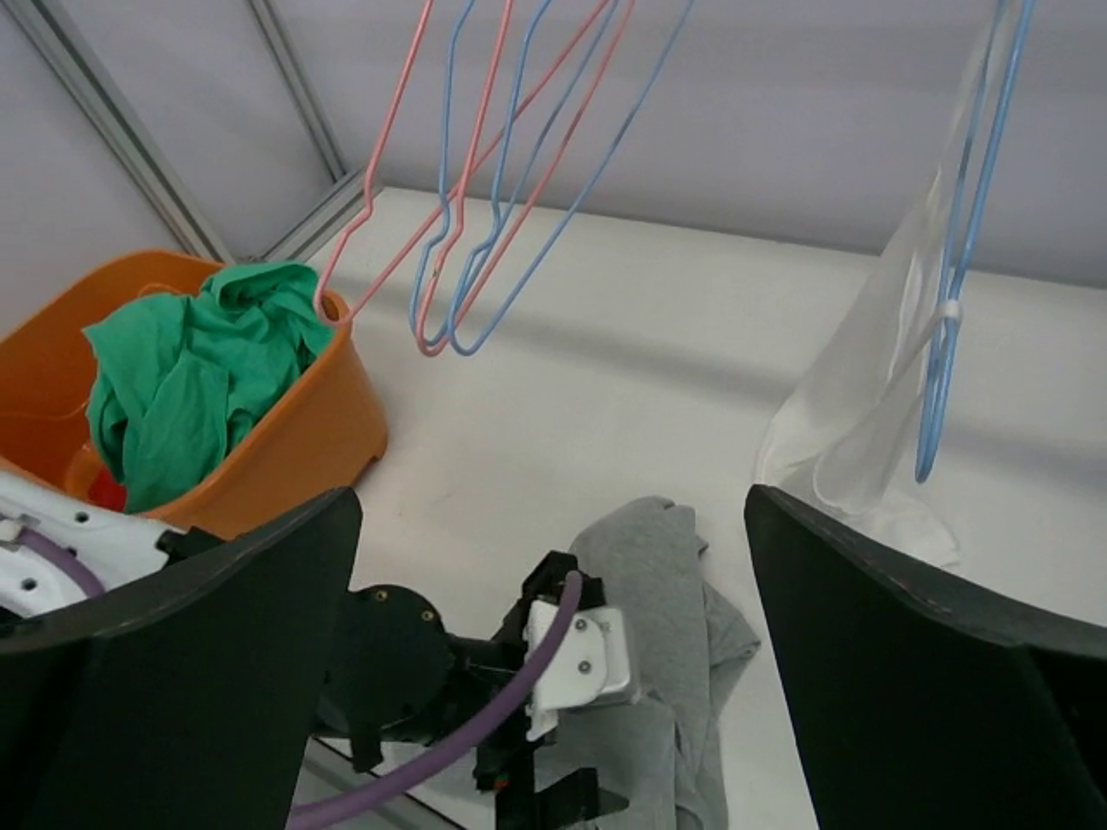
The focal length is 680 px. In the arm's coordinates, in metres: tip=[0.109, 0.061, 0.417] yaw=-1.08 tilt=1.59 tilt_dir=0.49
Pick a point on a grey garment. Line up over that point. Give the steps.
Grey garment: pixel (654, 753)
Where the gripper would land: below the image
Error right in the image ≈ 0.006 m
Error up in the image ≈ 0.038 m
Image right, in the arm's axes = (cos(yaw), sin(yaw)) = (cos(-1.08), sin(-1.08)) = (0.471, -0.882)
Image up, in the arm's axes = (-sin(yaw), cos(yaw)) = (0.882, 0.471)
Move = error right × image right + error up × image up = 0.006 × (0.471, -0.882) + 0.038 × (0.882, 0.471) = (0.036, 0.013) m
Goal = tip + move = (0.109, 0.061) + (0.036, 0.013) = (0.145, 0.074) m
Length of the move = √(0.036² + 0.013²) = 0.038 m
Lined up before moving (within 0.02 m)? 0.038 ≥ 0.02, so no
